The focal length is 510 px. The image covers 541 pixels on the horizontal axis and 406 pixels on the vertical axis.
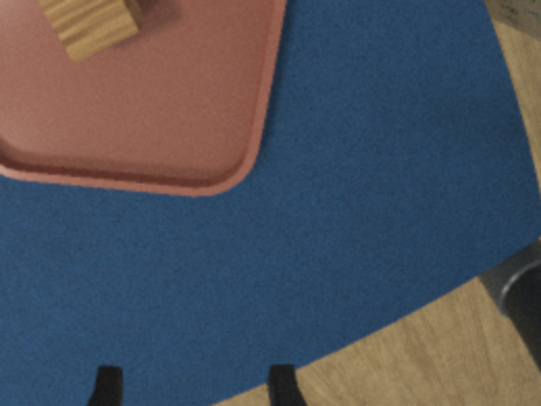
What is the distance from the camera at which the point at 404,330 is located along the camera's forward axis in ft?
6.216

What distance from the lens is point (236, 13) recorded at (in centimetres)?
33.9

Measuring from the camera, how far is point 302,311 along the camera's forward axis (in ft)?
1.664

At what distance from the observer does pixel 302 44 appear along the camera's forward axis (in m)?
0.362

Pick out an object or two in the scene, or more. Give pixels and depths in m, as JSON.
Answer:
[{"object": "block", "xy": [92, 11], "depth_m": 0.278}]

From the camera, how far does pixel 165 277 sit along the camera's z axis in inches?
18.05

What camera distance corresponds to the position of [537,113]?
1.471 m
